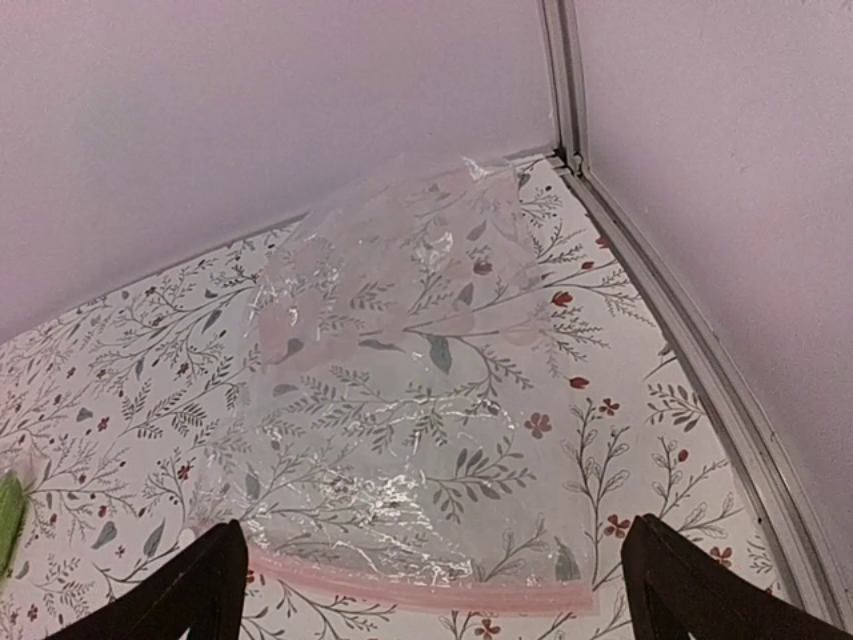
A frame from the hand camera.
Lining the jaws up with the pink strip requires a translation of 2.6 inches to the right and 4.9 inches down.
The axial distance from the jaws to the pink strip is 2.1 inches.
